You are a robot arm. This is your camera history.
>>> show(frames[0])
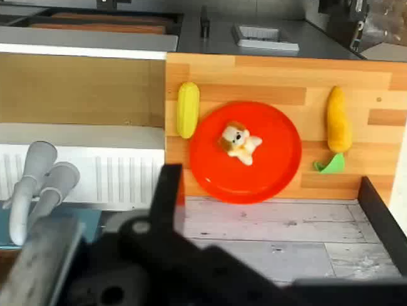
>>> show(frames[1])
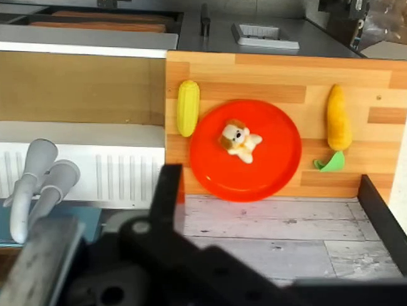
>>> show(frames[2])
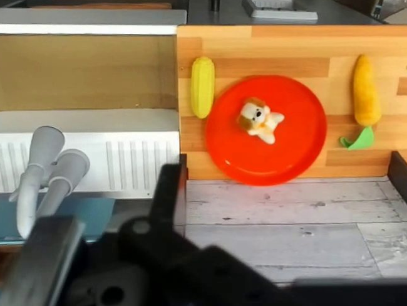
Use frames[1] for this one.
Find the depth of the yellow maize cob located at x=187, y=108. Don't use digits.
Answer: six hundred seventy millimetres
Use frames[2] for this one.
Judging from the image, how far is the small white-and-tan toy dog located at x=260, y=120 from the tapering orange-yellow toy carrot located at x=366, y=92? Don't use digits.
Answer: one hundred fifty-three millimetres
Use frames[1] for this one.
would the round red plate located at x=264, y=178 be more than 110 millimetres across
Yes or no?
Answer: yes
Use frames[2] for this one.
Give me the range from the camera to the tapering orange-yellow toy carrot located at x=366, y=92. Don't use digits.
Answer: six hundred thirty-eight millimetres
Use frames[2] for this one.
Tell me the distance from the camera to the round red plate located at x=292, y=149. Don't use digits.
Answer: six hundred eighty millimetres
